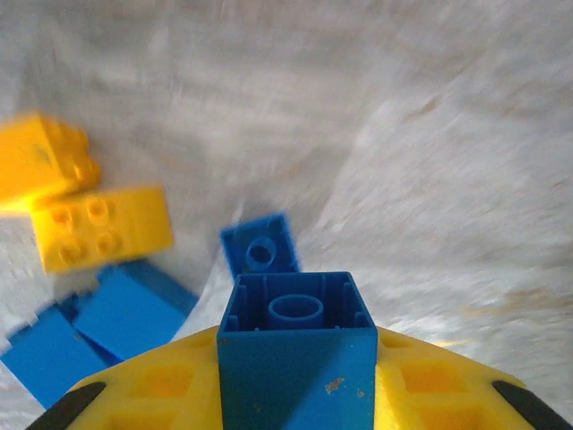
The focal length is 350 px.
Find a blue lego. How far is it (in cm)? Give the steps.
Pixel: (297, 336)
Edges: (218, 351), (376, 351)
Size in pixels = 376 − 218 = 158 px
Actual size ≈ 3.1 cm
Depth = focal length × actual size / size in pixels = 350 × 3.1 / 158 = 6.9 cm
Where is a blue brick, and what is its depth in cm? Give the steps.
Pixel: (138, 308)
Edges: (105, 349), (160, 270)
Size in pixels = √((160 − 105)² + (349 − 270)²) = 96 px
Actual size ≈ 4.2 cm
Depth = focal length × actual size / size in pixels = 350 × 4.2 / 96 = 15.3 cm
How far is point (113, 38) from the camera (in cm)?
17.7
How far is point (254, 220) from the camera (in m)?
0.185
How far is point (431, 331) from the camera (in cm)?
19.5
